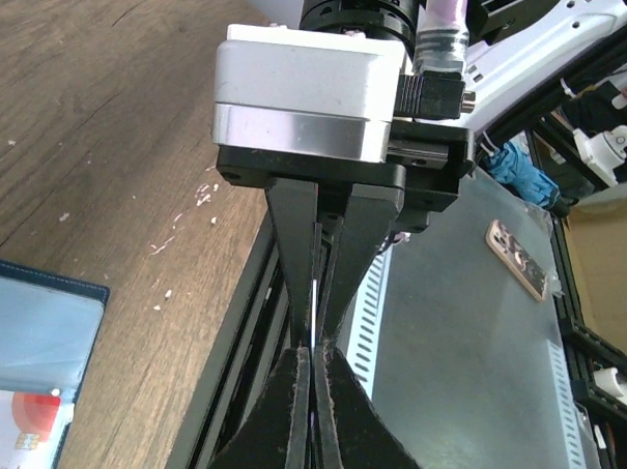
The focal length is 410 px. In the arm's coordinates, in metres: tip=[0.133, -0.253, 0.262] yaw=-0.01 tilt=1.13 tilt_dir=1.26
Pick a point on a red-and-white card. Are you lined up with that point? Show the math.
Red-and-white card: at (13, 421)
Spot straight below the gripper: (113, 457)
Offset right in the picture: about -0.064 m
Offset up in the picture: about 0.015 m
Picture right, in the arm's axes = (cos(yaw), sin(yaw)) = (cos(-0.01), sin(-0.01)) = (1.000, -0.010)
Picture up, in the arm's axes = (-sin(yaw), cos(yaw)) = (0.010, 1.000)
Move = offset right * picture right + offset up * picture up = -0.064 * (1.000, -0.010) + 0.015 * (0.010, 1.000) = (-0.064, 0.016) m
New position = tip + move = (0.133, -0.253) + (-0.064, 0.016) = (0.069, -0.237) m
Length of the move = sqrt((-0.064)^2 + 0.016^2) = 0.066 m
Lined up (within 0.02 m)? 0.066 >= 0.02, so no
